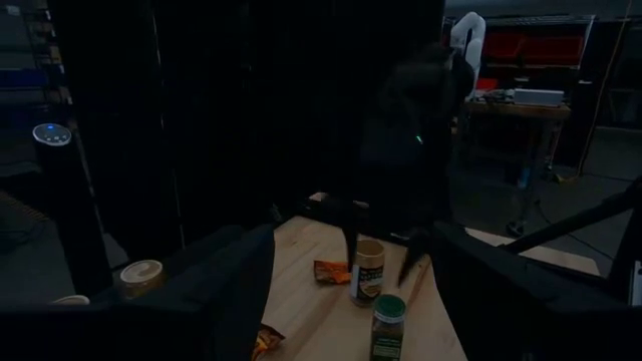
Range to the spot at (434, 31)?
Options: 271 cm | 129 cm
129 cm
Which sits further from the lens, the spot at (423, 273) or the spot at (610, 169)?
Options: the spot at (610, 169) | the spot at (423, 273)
the spot at (610, 169)
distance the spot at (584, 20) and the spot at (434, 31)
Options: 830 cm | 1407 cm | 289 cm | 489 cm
289 cm
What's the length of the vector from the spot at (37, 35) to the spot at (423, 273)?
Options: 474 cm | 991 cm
474 cm
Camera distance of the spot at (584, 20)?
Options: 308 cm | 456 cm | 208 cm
308 cm
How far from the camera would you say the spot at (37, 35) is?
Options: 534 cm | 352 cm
352 cm
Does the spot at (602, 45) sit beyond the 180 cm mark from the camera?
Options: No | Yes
Yes
